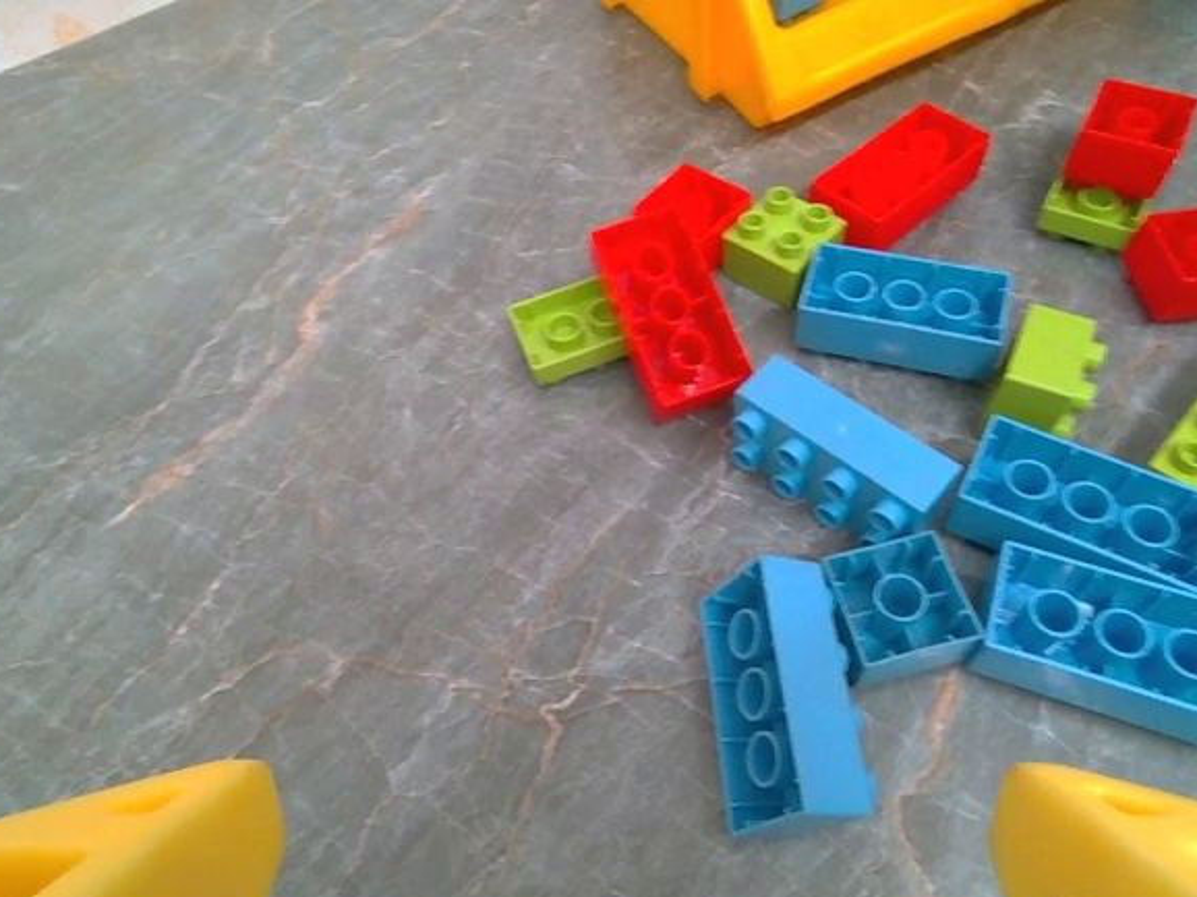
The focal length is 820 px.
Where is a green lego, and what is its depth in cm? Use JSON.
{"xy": [773, 239], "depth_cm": 28.7}
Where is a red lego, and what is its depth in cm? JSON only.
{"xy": [893, 181], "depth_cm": 29.5}
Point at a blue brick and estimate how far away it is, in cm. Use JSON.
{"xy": [796, 775], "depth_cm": 18.9}
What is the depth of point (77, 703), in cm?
24.1
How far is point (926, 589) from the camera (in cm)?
22.5
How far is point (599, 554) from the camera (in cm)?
25.1
